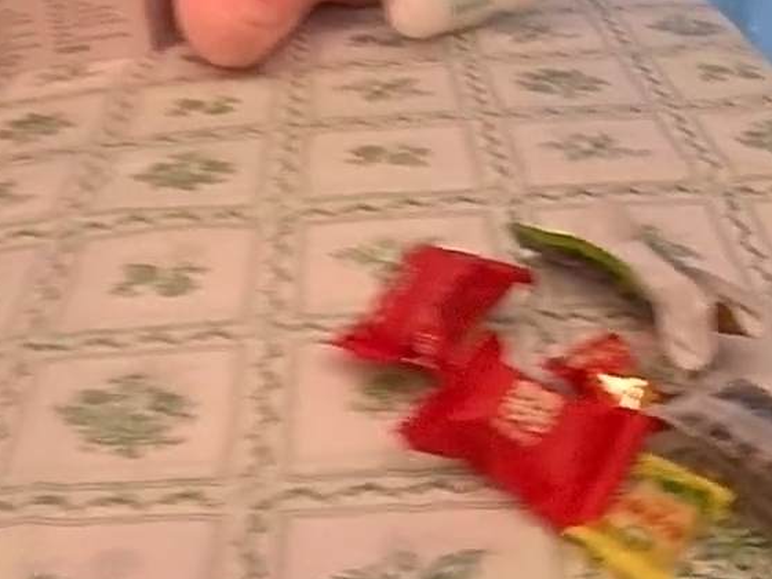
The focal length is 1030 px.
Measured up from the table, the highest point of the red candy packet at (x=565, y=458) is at 2.8 cm.
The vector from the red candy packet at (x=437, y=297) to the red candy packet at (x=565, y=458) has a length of 8.3 cm.
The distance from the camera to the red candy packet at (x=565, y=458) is 29.9 cm.
